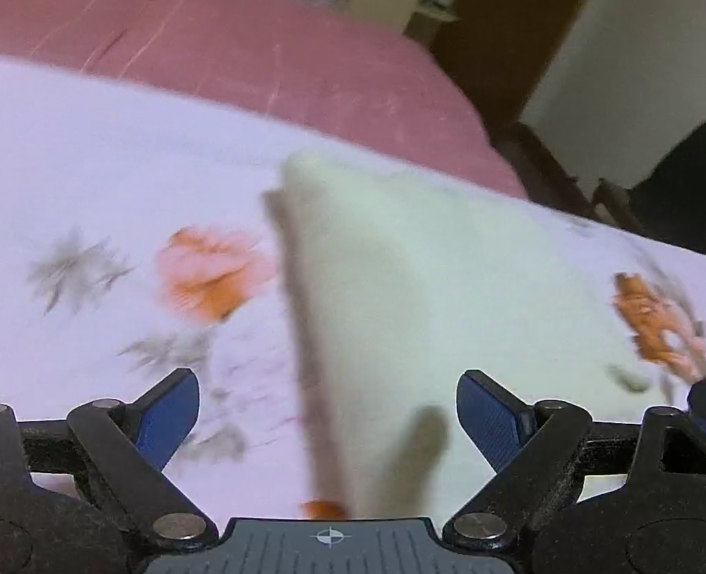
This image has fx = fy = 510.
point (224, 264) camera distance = 29.5 cm.
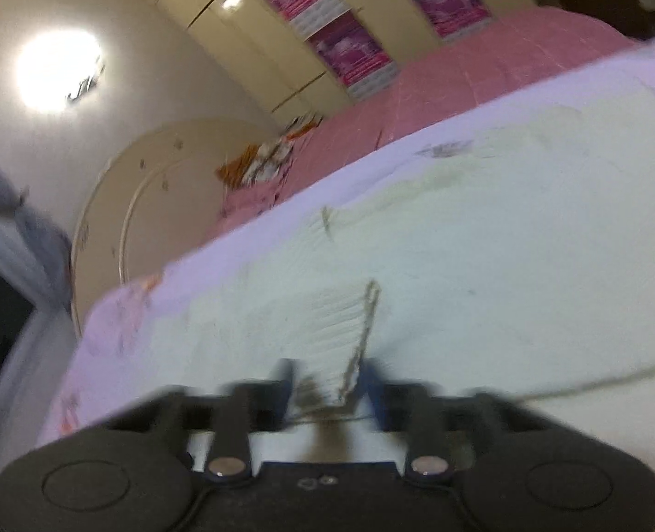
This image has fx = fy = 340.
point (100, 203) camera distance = 125.0 cm.
